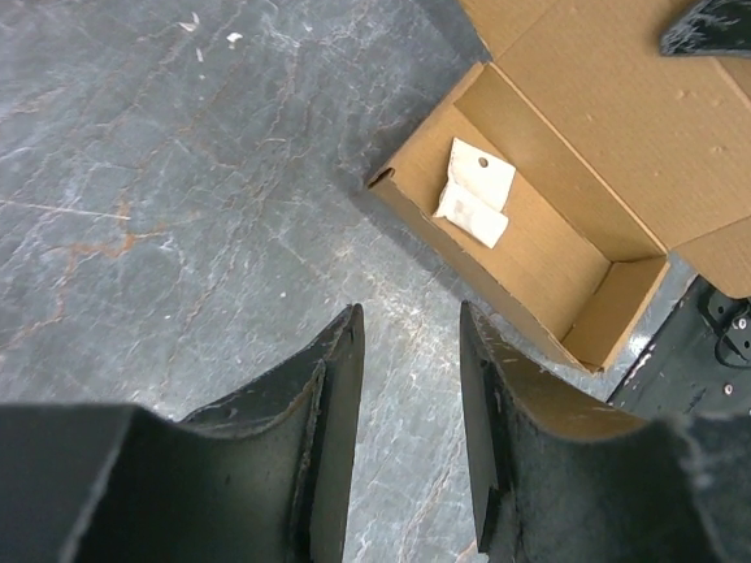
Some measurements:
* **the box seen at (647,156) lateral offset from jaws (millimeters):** right by 140
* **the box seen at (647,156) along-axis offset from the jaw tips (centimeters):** 15.5
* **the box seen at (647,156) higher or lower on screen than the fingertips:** higher
